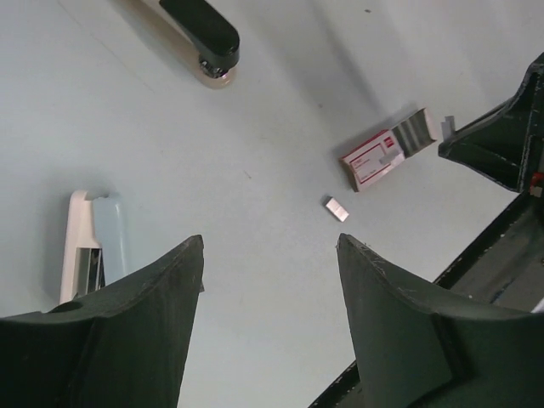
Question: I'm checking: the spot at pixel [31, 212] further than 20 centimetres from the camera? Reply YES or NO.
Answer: YES

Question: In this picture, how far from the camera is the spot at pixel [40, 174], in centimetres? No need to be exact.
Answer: It's roughly 26 centimetres from the lens.

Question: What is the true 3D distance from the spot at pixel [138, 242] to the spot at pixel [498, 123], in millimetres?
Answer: About 306 millimetres apart.

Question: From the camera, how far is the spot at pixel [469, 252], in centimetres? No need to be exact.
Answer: Estimated at 40 centimetres.

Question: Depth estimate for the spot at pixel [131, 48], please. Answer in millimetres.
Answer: It's roughly 283 millimetres from the lens.

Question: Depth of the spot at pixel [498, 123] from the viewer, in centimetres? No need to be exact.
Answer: The camera is 25 centimetres from the spot at pixel [498, 123].

